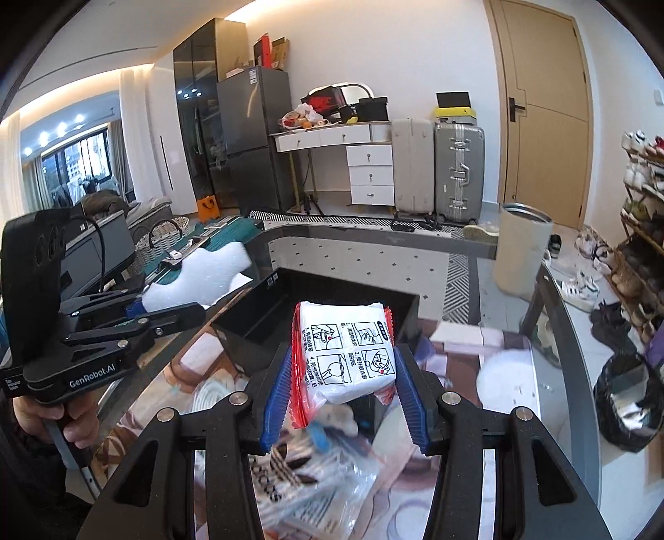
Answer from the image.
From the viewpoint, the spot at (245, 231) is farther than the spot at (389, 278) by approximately 338 mm.
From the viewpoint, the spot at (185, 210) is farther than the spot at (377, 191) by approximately 915 mm.
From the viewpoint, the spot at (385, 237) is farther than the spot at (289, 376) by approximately 443 mm.
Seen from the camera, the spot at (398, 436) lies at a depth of 193 mm.
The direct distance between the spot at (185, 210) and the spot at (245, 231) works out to 2762 mm.
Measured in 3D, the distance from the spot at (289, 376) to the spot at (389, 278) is 326 mm.
